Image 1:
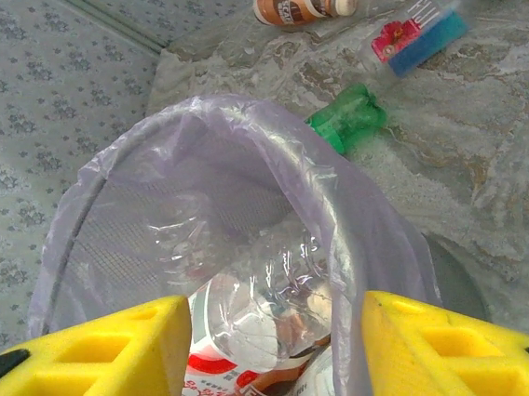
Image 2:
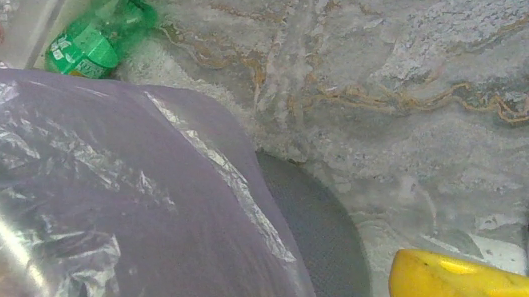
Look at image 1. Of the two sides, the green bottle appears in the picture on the right.
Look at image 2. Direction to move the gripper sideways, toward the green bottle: left.
